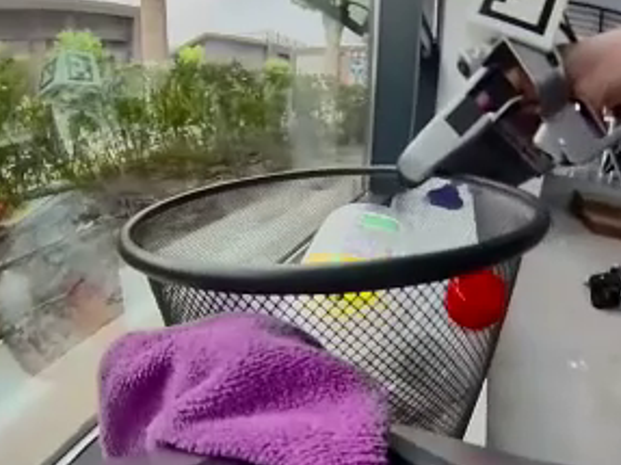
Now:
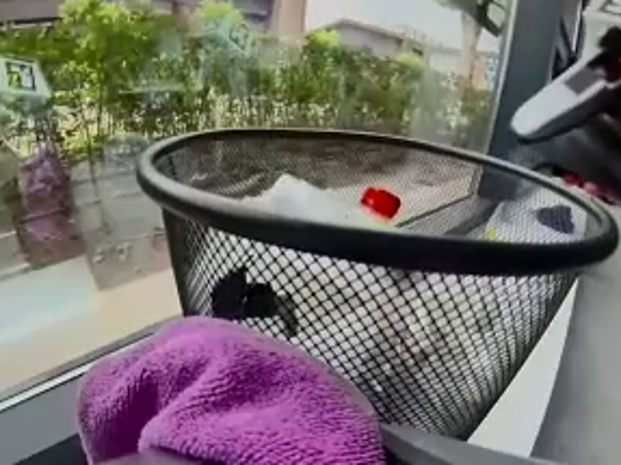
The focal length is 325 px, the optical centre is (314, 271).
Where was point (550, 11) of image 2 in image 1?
[412, 5]
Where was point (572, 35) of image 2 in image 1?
[432, 22]
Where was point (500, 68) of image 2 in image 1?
[370, 64]
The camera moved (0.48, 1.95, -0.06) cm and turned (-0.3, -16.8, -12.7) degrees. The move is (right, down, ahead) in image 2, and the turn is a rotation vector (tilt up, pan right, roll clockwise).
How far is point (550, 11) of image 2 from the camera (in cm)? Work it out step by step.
Match in image 1: (412, 5)
Lens distortion: too large to triangulate
Depth by eye ≈ 58.9 cm
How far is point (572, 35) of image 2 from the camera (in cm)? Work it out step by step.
Match in image 1: (432, 22)
Lens distortion: too large to triangulate
Depth by eye ≈ 103.9 cm
